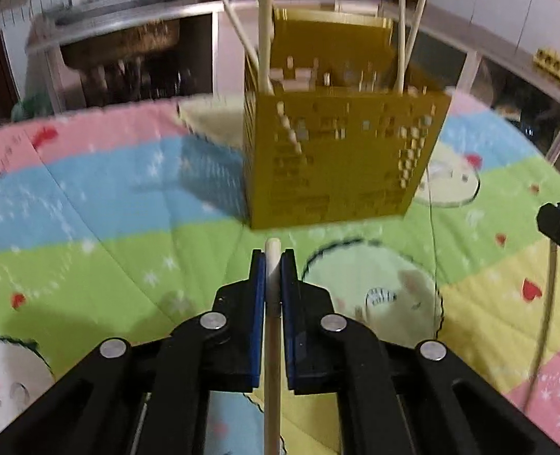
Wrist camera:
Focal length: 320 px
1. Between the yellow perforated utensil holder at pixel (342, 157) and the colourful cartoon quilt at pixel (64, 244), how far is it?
24.0 cm
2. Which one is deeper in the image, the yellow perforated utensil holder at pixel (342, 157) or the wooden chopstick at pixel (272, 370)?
The yellow perforated utensil holder
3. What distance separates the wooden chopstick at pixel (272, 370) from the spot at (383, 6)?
164.3 cm
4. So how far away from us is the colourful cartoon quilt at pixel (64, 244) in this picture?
23.0 cm
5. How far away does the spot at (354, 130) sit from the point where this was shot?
21.0 cm
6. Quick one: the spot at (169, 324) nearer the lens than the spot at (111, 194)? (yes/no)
Yes
